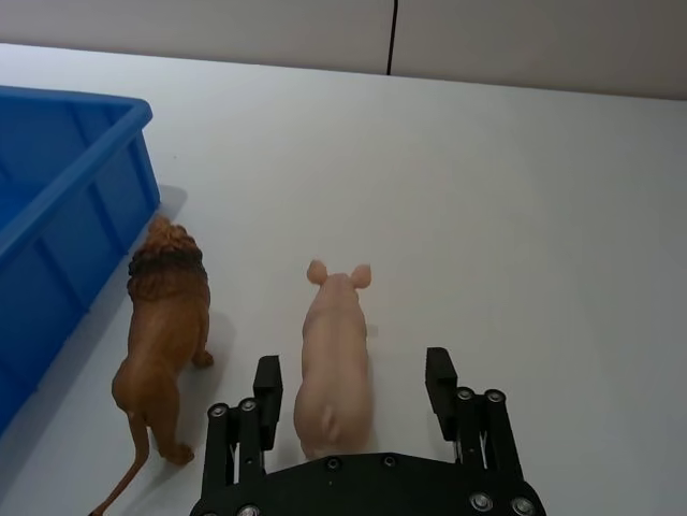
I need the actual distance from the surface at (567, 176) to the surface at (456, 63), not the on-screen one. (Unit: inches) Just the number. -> 8.2
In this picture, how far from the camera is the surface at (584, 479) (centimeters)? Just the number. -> 18.2
